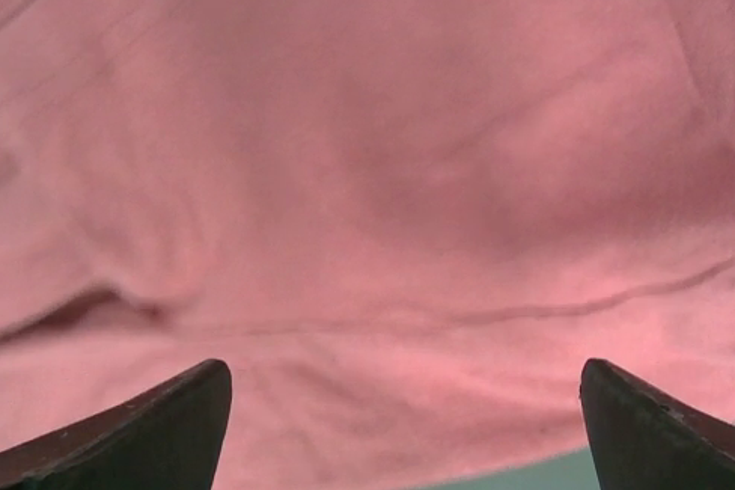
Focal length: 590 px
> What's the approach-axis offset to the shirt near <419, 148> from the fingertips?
Approximately 3 in.
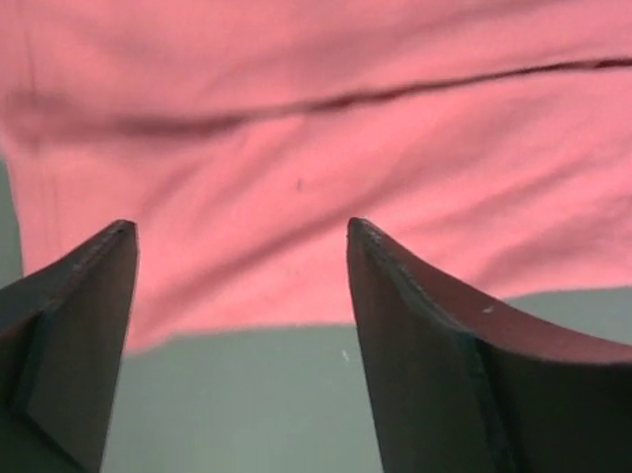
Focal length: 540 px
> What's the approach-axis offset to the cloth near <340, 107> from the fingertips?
Approximately 5 in.
